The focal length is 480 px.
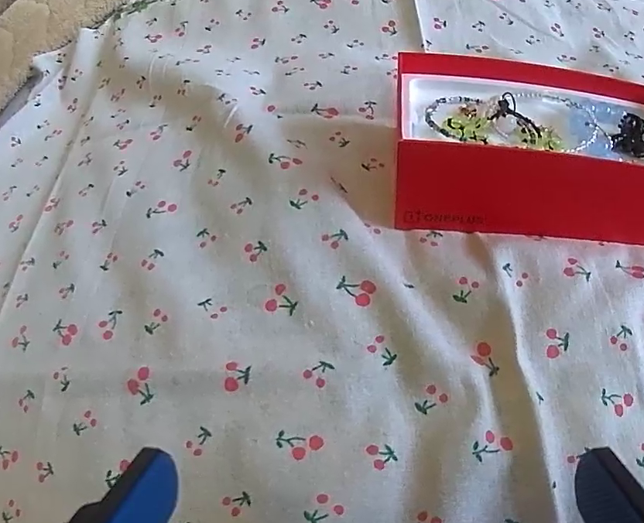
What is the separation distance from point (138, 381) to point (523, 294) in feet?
0.600

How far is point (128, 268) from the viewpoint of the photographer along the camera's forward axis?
244mm

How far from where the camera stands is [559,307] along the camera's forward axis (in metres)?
0.202

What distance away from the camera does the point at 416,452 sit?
17.2 centimetres

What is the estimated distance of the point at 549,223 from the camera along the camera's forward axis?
0.742ft

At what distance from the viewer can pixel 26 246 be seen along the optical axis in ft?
0.947

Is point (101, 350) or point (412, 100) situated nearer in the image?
point (101, 350)

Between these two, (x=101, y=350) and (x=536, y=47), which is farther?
(x=536, y=47)

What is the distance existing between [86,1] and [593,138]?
1.682ft

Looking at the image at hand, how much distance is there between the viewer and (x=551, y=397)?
0.590 ft

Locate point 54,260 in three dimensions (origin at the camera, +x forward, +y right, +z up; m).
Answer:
(0.263, -0.166, 0.005)

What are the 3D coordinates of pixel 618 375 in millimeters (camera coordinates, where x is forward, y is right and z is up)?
(180, 133, -49)

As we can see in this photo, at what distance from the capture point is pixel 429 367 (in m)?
0.194

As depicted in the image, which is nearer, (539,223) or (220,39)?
(539,223)

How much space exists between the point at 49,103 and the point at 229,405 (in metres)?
0.384

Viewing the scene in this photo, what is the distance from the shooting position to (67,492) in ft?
0.567

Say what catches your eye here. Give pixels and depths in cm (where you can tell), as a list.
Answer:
- red box (548, 195): 21.2 cm
- black hair clip (629, 135): 22.2 cm
- cherry-print cloth (315, 374): 19.4 cm
- green beaded bracelet (460, 126)

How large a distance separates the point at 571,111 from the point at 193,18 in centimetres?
33.1
